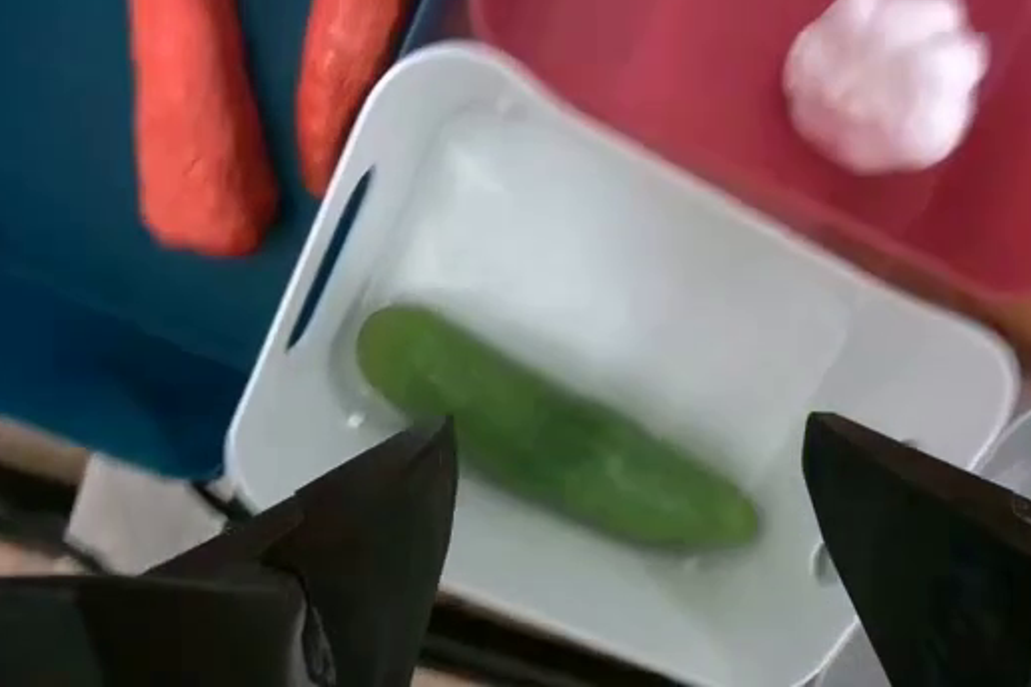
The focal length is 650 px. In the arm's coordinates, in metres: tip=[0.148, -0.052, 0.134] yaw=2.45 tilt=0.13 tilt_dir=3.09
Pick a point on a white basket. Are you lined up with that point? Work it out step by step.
White basket: pixel (586, 228)
Spot straight below the gripper: (561, 284)
Offset right in the picture: about 0.009 m
Offset up in the picture: about 0.020 m
Picture right, in the arm's axes = (cos(yaw), sin(yaw)) = (cos(2.45), sin(2.45)) = (-0.770, 0.638)
Picture up, in the arm's axes = (-sin(yaw), cos(yaw)) = (-0.638, -0.770)
Move = offset right * picture right + offset up * picture up = 0.009 * (-0.770, 0.638) + 0.020 * (-0.638, -0.770) = (-0.020, -0.010) m
New position = tip + move = (0.148, -0.052) + (-0.020, -0.010) = (0.128, -0.062) m
Distance to move = sqrt((-0.020)^2 + (-0.010)^2) = 0.022 m
Lined up (within 0.02 m)? 0.022 >= 0.02, so no
